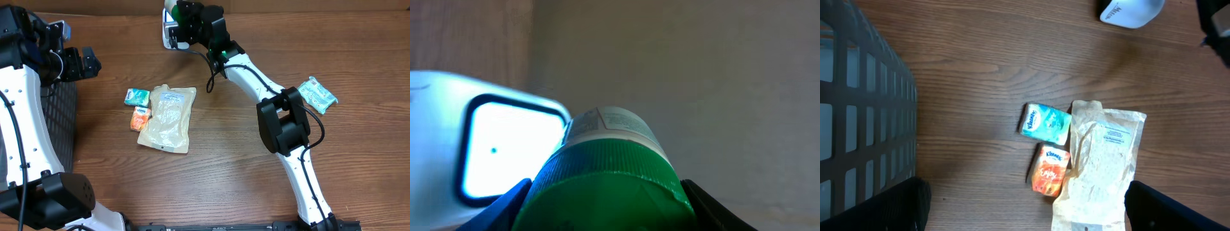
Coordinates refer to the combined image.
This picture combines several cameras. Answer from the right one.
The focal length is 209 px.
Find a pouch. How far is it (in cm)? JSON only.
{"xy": [1099, 170], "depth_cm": 33.8}
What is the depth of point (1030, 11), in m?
0.352
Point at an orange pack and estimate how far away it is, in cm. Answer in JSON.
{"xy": [1052, 170], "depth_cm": 33.3}
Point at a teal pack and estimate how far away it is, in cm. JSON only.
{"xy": [1045, 122], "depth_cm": 32.8}
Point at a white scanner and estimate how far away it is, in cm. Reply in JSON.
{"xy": [1131, 10], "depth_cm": 33.6}
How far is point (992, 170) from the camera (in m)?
0.340
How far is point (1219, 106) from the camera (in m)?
0.435
